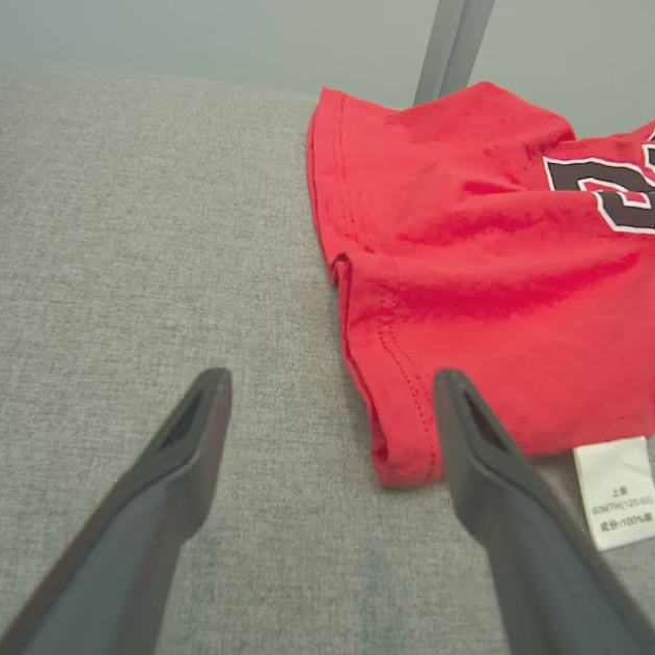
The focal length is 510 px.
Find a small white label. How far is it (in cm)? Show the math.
Location: (623, 512)
Endpoints: (608, 442), (630, 542)
Span in the image = √((630 - 608)² + (542 - 442)²) = 102 px
Real span ≈ 3.1 cm
Depth = focal length · real span / span in the image = 510 · 3.1 / 102 = 15.5 cm
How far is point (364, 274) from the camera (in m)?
0.176
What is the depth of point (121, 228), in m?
0.215
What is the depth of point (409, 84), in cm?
67.0
